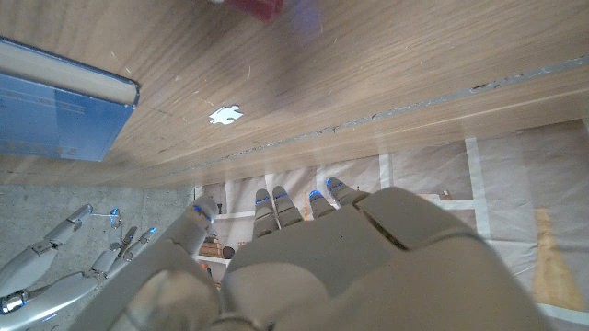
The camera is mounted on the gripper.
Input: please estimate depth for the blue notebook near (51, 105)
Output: 6.1 inches
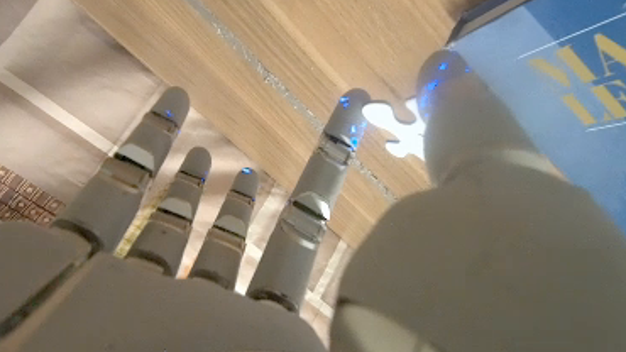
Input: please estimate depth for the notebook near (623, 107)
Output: 7.3 inches
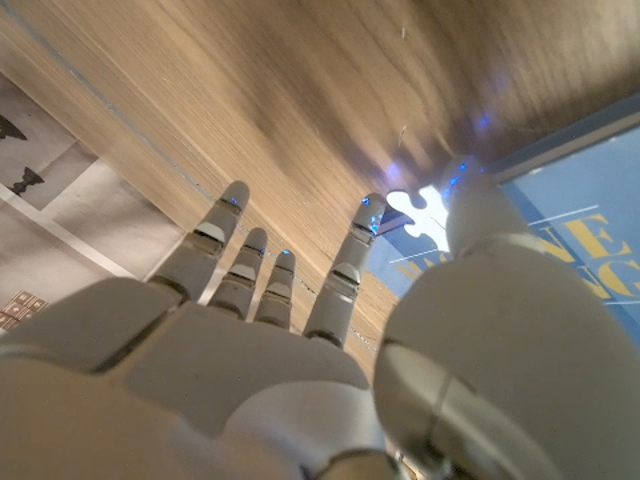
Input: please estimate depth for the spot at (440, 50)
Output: 4.6 inches
